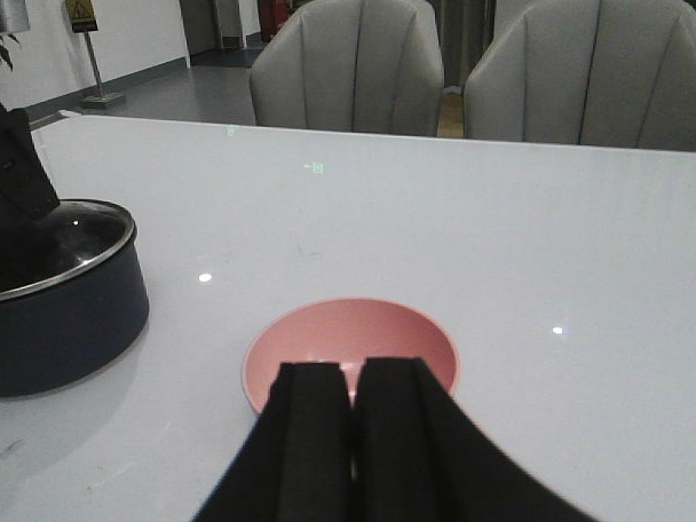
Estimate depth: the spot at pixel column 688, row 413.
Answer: 38.0 cm
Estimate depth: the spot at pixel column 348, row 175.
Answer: 77.3 cm
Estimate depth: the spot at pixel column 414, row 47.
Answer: 124.3 cm
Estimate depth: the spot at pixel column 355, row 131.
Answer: 141.6 cm
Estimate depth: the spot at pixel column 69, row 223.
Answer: 44.3 cm
